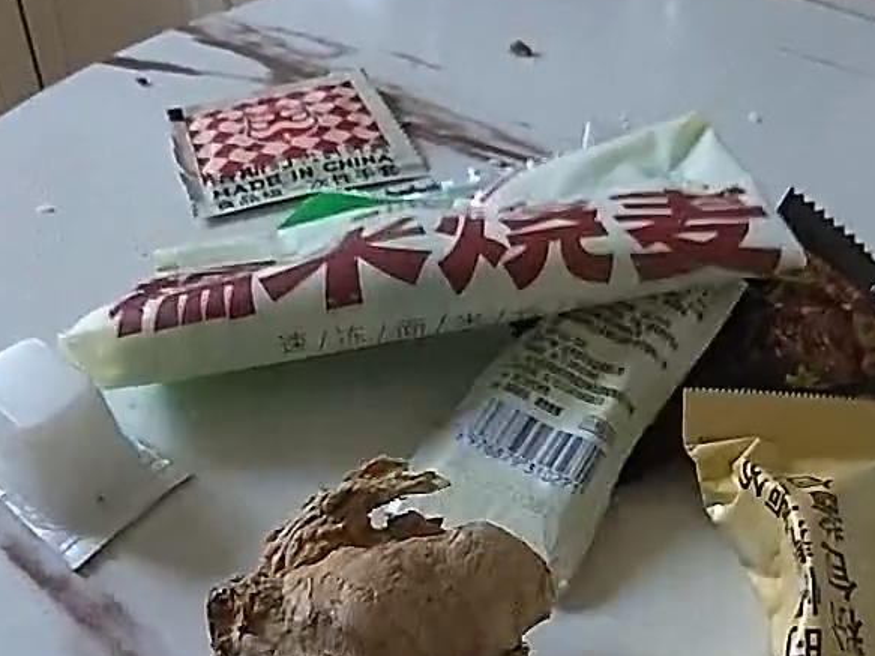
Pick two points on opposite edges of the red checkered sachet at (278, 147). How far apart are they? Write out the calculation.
Physical size ≈ 6.6 cm
Opposite edges: (179, 166), (402, 124)
Size in the image = sqrt((402 - 179)^2 + (166 - 124)^2) = 227 px
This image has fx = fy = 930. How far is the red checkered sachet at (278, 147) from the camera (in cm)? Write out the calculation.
Depth = focal length * physical size / size in the image = 930 * 6.6 / 227 = 27.0 cm
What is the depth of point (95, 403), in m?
0.169
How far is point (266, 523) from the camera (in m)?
0.172
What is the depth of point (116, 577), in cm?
16.7
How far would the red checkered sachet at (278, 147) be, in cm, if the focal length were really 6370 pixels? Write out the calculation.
Depth = focal length * physical size / size in the image = 6370 * 6.6 / 227 = 185.2 cm
